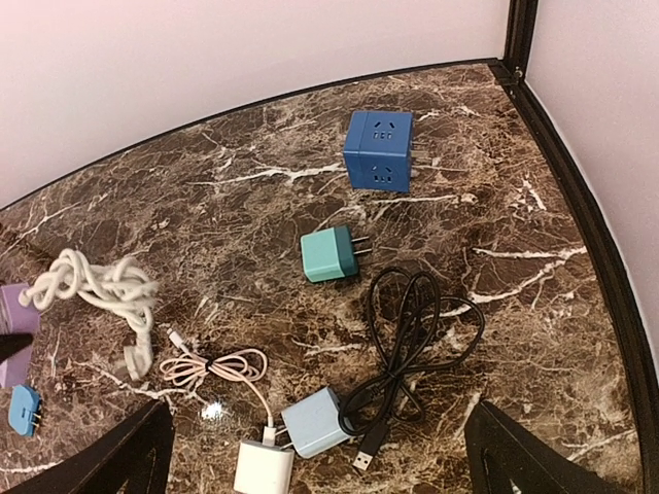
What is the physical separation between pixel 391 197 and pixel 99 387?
38.5cm

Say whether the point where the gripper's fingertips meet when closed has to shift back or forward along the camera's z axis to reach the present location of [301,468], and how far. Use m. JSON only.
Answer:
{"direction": "forward", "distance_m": 0.157}

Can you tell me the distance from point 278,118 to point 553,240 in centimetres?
35.5

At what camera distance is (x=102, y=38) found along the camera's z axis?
360mm

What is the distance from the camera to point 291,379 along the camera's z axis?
289 millimetres

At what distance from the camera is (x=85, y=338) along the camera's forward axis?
1.179 feet

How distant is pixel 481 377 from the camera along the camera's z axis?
0.825 feet

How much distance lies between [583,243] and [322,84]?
0.40 metres

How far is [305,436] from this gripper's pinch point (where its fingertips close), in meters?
0.17

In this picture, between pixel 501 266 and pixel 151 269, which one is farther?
pixel 151 269

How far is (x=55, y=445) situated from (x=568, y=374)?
21.89 inches

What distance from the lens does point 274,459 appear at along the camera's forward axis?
236mm

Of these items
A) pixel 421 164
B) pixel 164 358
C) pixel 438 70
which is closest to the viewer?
pixel 164 358

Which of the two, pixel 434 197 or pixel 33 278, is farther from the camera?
pixel 33 278

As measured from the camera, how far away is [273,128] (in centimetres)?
43.4

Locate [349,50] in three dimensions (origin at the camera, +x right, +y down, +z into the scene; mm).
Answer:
(42, -274, 437)

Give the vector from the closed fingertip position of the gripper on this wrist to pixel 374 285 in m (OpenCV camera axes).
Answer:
(0.046, -0.020, 0.204)

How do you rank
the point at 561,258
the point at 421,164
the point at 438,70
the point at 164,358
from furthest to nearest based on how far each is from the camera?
the point at 438,70 > the point at 421,164 > the point at 164,358 > the point at 561,258

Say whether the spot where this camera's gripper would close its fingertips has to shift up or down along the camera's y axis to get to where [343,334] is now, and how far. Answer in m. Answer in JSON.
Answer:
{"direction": "down", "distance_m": 0.022}

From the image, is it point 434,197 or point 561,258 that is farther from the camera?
point 434,197

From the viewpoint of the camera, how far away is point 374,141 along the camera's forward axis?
30.7 centimetres

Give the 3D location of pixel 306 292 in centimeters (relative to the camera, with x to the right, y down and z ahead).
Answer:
(-1.2, 4.1, 32.2)

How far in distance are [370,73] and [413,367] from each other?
0.41 m

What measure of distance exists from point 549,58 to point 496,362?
1.316 ft

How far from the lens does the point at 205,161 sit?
0.44 meters

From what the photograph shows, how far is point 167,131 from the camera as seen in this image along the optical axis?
1.733ft

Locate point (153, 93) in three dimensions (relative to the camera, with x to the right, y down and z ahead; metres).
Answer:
(-0.251, -0.235, 0.460)
